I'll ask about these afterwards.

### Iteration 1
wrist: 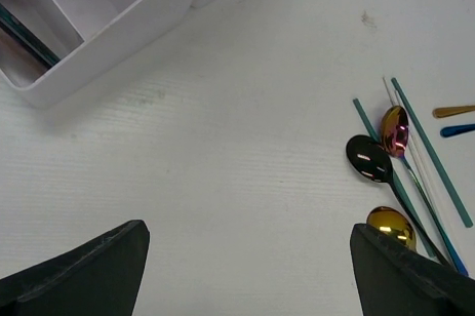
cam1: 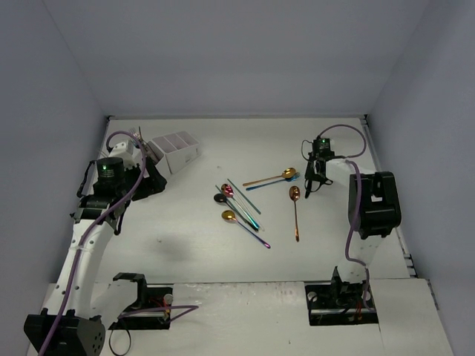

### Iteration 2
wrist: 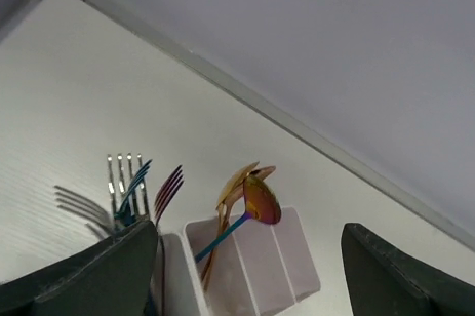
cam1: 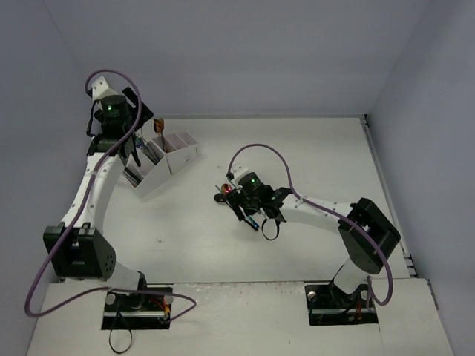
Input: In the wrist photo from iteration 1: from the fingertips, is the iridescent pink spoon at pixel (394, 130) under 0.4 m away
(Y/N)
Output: Y.
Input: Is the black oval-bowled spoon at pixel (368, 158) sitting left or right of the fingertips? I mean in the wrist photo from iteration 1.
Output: The black oval-bowled spoon at pixel (368, 158)? right.
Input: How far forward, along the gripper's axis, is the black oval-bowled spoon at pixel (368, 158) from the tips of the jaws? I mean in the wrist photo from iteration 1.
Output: The black oval-bowled spoon at pixel (368, 158): 0.183 m.
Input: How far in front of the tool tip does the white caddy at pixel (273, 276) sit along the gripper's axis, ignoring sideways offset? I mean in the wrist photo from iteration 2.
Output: Around 0.090 m to go.
